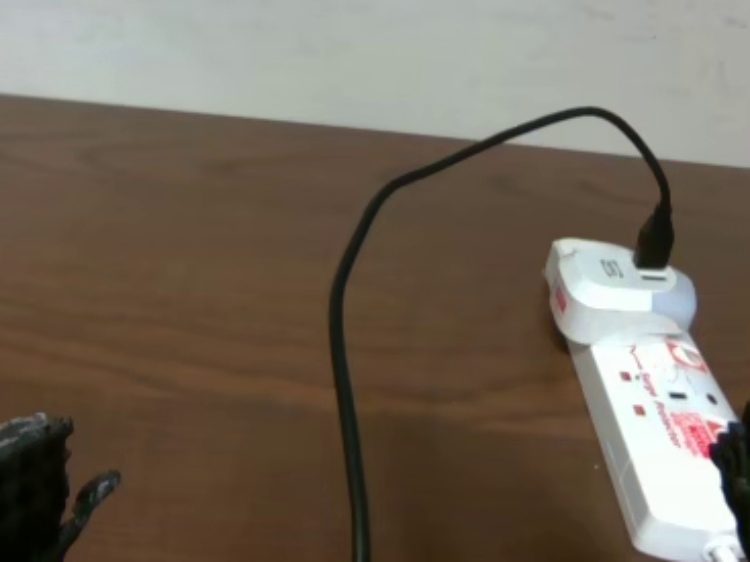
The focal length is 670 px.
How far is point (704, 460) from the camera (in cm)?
28.3
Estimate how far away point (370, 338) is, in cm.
37.0
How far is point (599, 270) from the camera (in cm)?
34.8
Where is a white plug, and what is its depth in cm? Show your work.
Pixel: (620, 305)
Opposite edges: (604, 244), (710, 560)
Size in pixels = √((710 − 604)² + (560 − 244)²) = 333 px
Physical size ≈ 16.0 cm
Depth = focal length × physical size ÷ size in pixels = 670 × 16.0 ÷ 333 = 32.2 cm
